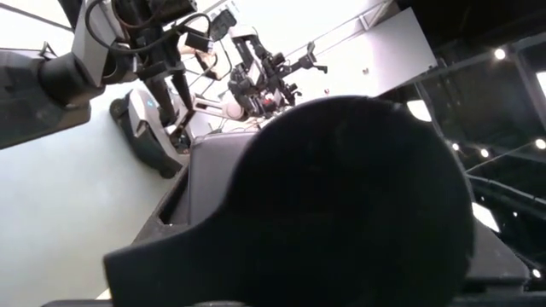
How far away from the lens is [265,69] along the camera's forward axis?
1.632 meters

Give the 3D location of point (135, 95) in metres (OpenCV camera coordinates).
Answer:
(-0.843, -0.339, 1.691)

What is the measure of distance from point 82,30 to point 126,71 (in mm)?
93

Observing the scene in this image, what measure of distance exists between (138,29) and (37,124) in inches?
9.31

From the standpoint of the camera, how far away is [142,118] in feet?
5.329

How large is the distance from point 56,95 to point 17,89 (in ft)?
0.167

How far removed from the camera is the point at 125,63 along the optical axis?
0.461 meters

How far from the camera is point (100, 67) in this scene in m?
0.458

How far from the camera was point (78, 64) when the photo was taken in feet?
1.522

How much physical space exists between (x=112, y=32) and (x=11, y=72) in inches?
6.67

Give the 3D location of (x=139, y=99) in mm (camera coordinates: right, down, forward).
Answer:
(-827, -322, 1713)

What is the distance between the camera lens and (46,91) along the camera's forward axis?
1.544ft

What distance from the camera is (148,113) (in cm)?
171.3

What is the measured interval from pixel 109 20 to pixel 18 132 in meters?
0.234

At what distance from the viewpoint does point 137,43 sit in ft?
1.493

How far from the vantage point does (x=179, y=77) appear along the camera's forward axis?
0.546 metres

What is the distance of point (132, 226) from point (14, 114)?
1.053 metres

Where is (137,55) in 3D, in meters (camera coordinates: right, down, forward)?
(-0.224, -0.160, 0.458)
